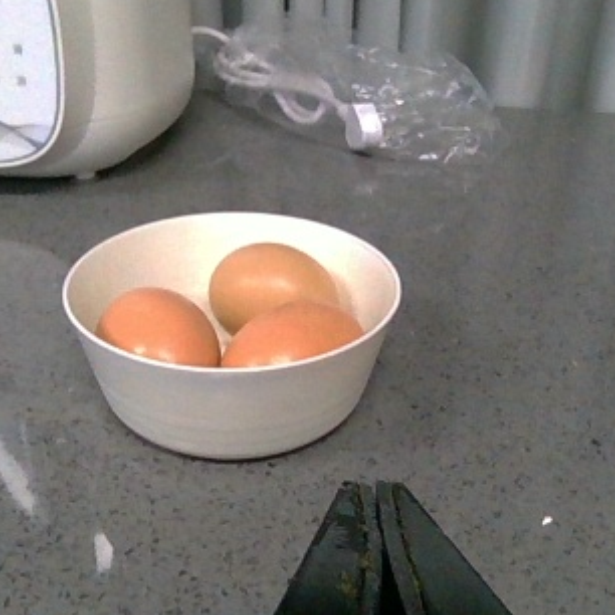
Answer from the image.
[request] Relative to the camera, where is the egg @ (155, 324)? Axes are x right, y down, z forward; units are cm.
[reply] (-4.5, 0.0, 27.3)
